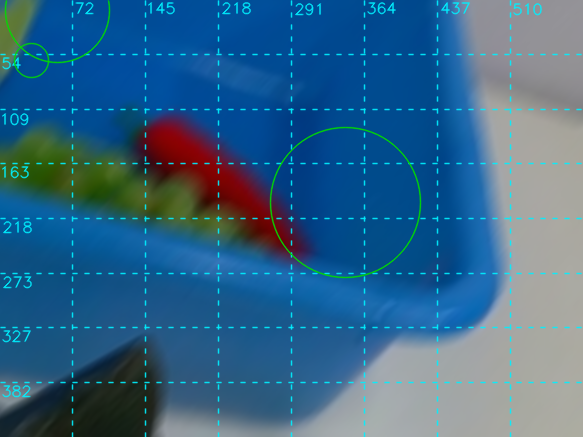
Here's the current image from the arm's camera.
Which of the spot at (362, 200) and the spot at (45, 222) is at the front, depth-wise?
The spot at (45, 222)
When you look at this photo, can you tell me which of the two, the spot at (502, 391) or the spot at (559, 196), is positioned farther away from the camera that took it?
The spot at (559, 196)
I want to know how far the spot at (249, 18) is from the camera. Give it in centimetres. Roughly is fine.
53 cm
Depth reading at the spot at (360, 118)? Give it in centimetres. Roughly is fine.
48 cm
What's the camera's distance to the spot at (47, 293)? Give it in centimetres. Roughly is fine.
31 cm
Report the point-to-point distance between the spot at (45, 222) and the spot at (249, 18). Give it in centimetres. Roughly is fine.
29 cm
